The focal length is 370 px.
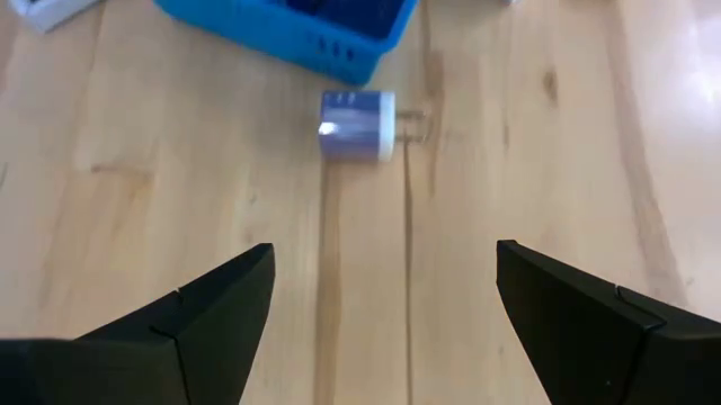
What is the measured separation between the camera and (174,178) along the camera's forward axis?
19.1 centimetres

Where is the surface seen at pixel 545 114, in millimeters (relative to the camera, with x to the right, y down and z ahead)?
(104, -47, 202)

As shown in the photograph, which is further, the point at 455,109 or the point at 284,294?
the point at 455,109

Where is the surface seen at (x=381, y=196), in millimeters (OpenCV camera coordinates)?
(12, -1, 190)

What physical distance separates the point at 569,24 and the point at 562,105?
5.4cm

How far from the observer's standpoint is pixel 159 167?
192 millimetres

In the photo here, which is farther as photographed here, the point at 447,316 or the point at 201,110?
the point at 201,110

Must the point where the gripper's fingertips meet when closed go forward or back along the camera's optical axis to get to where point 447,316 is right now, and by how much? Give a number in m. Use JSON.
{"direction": "forward", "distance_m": 0.068}

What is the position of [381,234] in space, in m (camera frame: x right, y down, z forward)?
(0.011, 0.018, 0.185)

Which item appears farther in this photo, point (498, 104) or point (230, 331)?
point (498, 104)

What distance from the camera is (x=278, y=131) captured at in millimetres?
197

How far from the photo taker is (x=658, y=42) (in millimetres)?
213

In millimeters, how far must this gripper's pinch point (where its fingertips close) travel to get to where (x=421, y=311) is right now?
79

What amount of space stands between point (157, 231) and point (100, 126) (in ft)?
0.224

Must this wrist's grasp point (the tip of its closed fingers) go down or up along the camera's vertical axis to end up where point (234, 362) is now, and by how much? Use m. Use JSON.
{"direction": "down", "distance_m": 0.017}

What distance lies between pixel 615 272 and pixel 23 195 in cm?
30.5

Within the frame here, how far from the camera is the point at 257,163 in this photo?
193 millimetres

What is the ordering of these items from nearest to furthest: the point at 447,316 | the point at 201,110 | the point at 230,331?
the point at 230,331 < the point at 447,316 < the point at 201,110

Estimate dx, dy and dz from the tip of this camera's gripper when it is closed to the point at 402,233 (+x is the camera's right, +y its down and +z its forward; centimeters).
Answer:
(1.2, -0.1, 7.7)

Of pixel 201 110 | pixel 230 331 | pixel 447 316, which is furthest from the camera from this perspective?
pixel 201 110

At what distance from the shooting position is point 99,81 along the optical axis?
20.3 centimetres

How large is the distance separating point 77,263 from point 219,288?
152mm

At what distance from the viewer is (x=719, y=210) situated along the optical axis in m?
0.190

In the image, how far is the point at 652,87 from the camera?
20.7 centimetres

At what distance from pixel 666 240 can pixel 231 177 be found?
227 millimetres

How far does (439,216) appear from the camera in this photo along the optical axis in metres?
0.188

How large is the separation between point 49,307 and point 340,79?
18.5cm
